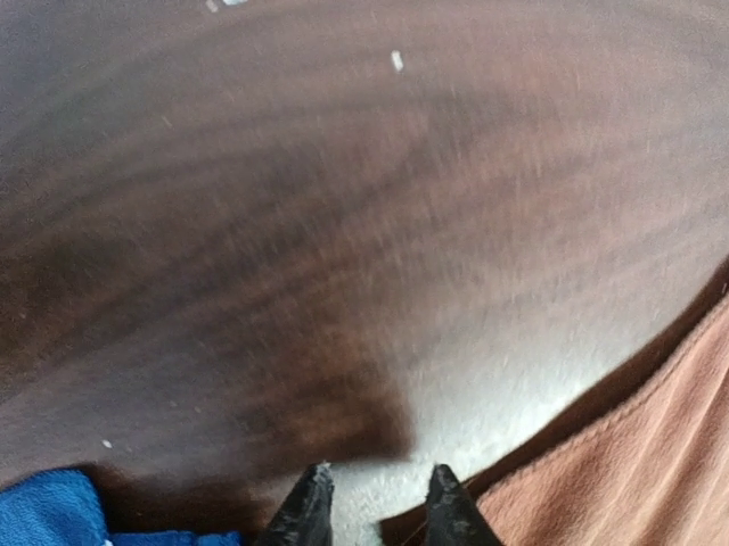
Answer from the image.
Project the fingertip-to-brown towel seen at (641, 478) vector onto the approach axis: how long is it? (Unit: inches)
Roughly 0.6 in.
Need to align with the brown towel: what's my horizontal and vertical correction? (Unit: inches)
Slide 4.4 in right and 1.5 in down.
